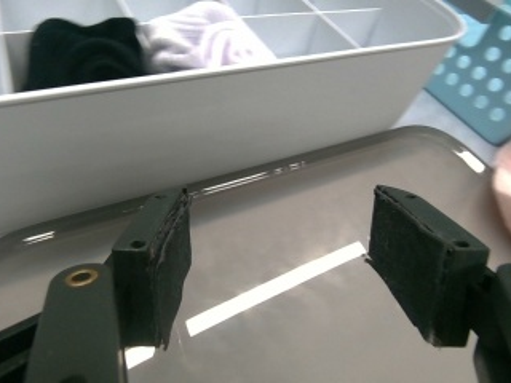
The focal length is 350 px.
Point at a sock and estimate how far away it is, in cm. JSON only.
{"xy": [80, 55], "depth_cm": 14.1}
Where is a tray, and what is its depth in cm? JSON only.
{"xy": [280, 217], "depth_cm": 18.8}
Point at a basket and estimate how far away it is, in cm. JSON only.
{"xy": [507, 82], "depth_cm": 24.2}
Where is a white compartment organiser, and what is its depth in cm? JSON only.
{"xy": [21, 158], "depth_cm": 12.4}
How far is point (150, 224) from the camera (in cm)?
7.8
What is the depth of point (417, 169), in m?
0.232
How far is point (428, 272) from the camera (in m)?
0.074
